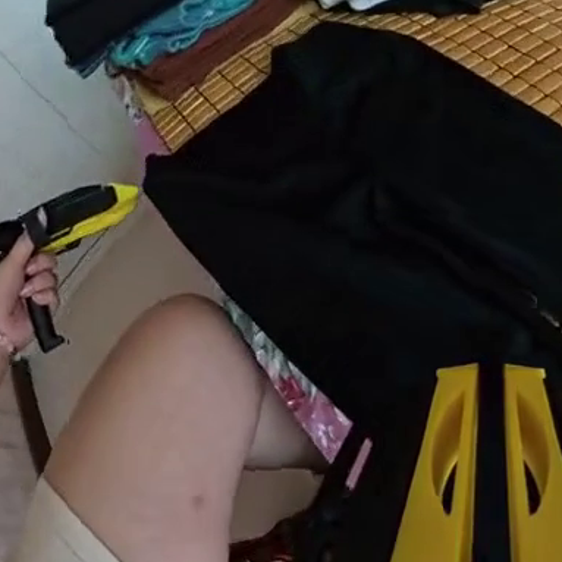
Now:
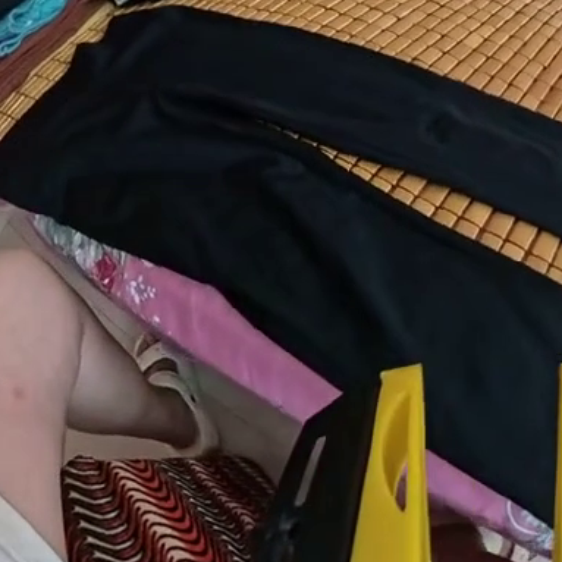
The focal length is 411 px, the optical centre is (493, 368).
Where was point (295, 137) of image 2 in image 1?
[535, 303]
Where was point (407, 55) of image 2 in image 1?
out of view
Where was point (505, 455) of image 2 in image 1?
out of view
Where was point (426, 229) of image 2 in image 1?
out of view
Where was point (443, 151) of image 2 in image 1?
out of view
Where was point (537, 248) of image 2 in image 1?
out of view
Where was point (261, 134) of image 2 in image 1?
[493, 291]
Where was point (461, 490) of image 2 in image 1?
out of view
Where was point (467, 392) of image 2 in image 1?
out of view
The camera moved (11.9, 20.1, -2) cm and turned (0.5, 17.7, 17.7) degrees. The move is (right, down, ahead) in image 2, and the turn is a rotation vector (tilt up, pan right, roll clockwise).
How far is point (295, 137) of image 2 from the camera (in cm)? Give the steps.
Same point in image 1: (535, 303)
Lens distortion: too large to triangulate
Depth by eye ~ 36.7 cm
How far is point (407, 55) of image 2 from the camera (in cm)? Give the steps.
Same point in image 1: out of view, so can't triangulate
Depth by eye ~ 43.7 cm
